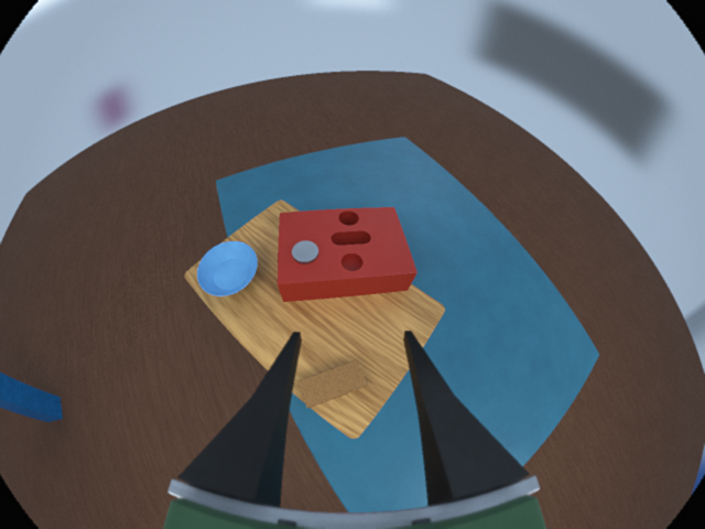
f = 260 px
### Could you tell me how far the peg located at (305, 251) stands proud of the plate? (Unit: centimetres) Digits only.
0.6

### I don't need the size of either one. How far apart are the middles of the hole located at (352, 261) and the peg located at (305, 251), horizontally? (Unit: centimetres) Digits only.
6.9

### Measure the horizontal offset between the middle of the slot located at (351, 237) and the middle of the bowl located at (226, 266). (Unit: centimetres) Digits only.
20.3

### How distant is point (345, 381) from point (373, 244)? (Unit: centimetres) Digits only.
20.4

